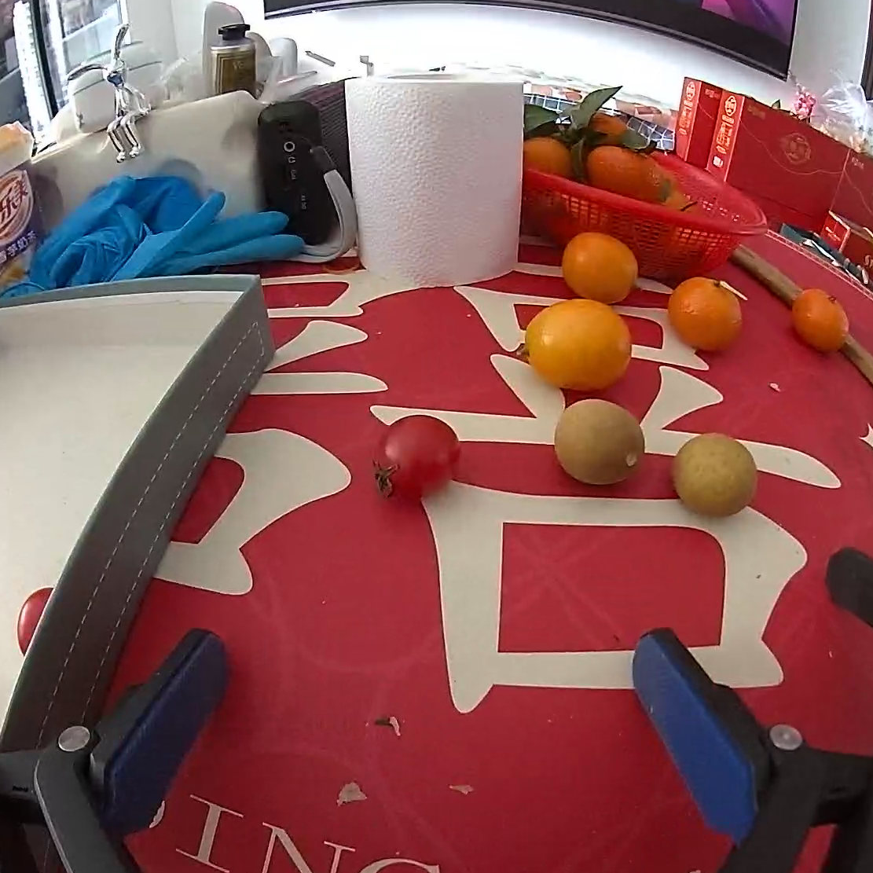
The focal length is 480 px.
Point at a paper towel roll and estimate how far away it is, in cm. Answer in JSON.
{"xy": [433, 143], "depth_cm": 15.5}
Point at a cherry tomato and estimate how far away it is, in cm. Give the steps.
Position in the image: (416, 459)
Endpoints: (412, 498), (421, 415)
Size in pixels = sqrt((421 - 412)^2 + (498 - 415)^2) = 83 px
Real size ≈ 2.3 cm
Depth = focal length * real size / size in pixels = 480 * 2.3 / 83 = 13.3 cm
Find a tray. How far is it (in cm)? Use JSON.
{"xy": [53, 445], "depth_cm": 15.2}
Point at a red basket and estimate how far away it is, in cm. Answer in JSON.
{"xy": [673, 246], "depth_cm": 19.2}
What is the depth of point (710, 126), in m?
0.916
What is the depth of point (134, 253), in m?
0.191
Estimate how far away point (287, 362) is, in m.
0.178
